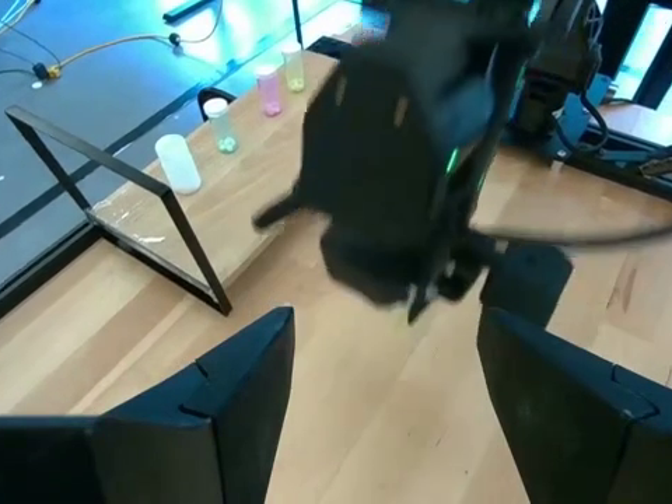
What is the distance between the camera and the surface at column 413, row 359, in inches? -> Approximately 16.9 inches.
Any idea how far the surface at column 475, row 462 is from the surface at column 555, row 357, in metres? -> Estimated: 0.341 metres.
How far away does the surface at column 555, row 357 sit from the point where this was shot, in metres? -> About 0.077 metres from the camera.
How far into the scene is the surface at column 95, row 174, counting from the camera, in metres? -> 1.881 metres, roughly.
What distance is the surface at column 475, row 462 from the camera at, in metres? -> About 0.370 metres.
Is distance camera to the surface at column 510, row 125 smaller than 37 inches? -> yes
